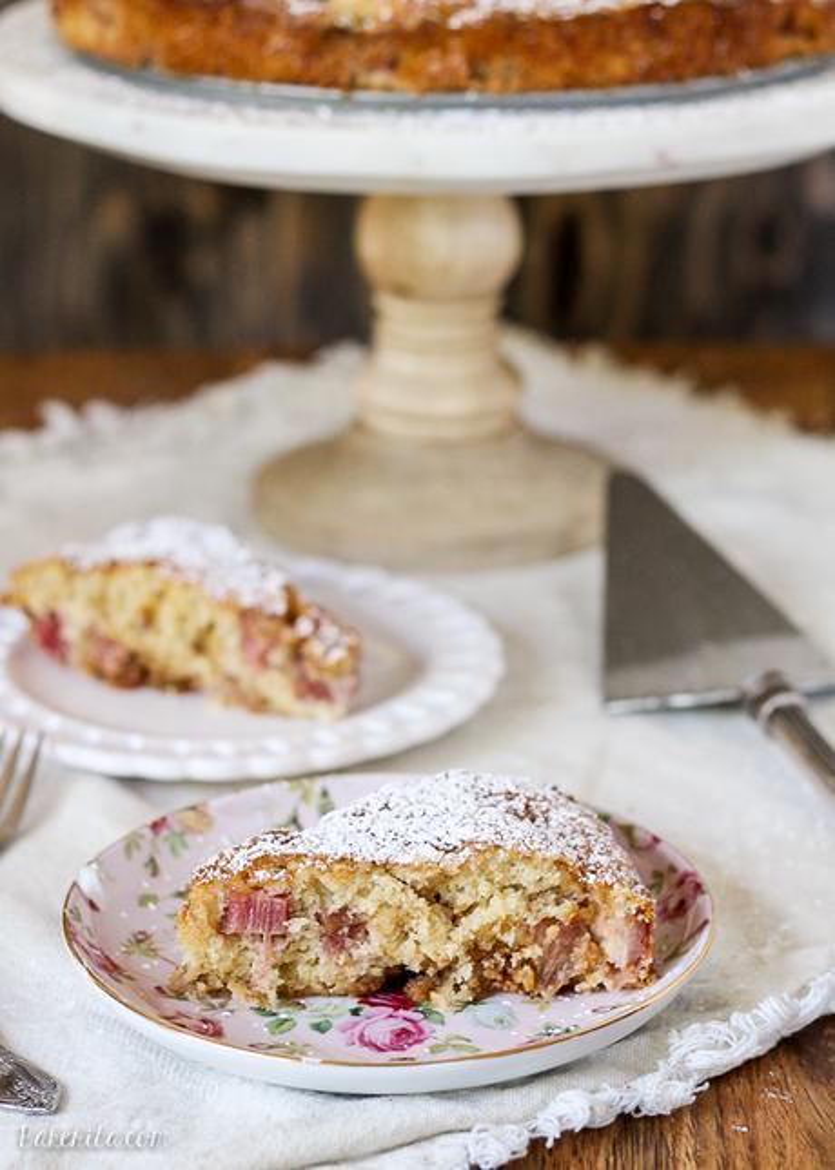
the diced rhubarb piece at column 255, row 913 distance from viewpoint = 28.1 inches
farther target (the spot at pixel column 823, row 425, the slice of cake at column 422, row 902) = the spot at pixel column 823, row 425
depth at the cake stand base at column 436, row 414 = 43.0 inches
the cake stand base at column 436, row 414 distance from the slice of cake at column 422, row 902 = 16.0 inches
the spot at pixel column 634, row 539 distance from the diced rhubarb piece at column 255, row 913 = 12.3 inches
